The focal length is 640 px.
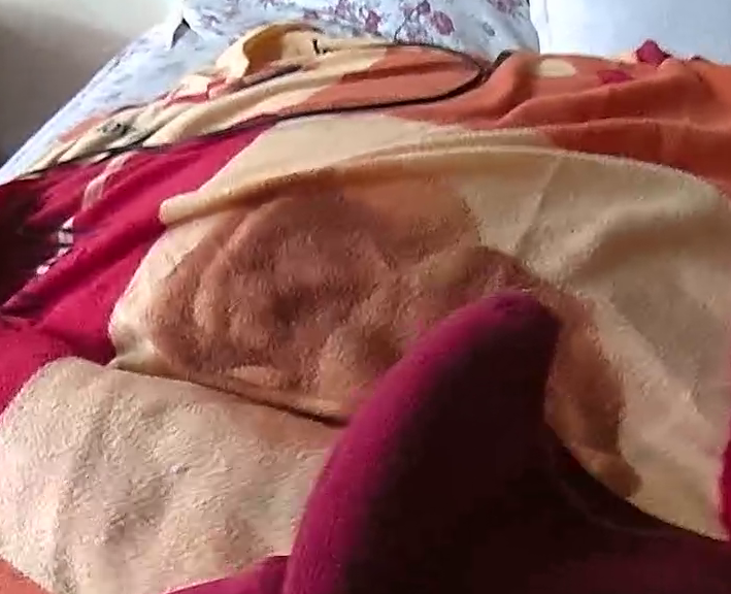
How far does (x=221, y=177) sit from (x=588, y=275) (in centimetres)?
16.0

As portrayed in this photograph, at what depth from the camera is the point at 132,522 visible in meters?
0.171

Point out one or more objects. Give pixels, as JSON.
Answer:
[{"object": "garment", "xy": [465, 555]}]

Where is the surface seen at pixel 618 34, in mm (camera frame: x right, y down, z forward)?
(219, -242, 492)

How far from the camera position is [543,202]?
24.8 cm

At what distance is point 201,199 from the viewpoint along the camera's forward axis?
26.9 cm

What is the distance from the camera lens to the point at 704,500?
7.84 inches

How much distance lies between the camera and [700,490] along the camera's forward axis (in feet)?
0.663

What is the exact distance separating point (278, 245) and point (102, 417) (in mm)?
96

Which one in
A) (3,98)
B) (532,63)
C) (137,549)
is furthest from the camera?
(3,98)

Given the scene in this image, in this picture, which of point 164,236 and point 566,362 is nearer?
point 566,362

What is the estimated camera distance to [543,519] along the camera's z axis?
0.534ft

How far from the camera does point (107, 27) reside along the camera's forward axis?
47.07 inches

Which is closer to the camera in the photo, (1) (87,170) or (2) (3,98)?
(1) (87,170)

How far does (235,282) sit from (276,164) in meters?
0.060

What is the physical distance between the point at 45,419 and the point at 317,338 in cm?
10.2

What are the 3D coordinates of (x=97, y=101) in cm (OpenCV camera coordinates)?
(-27.9, -23.6, 64.7)

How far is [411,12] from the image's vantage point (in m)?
0.631
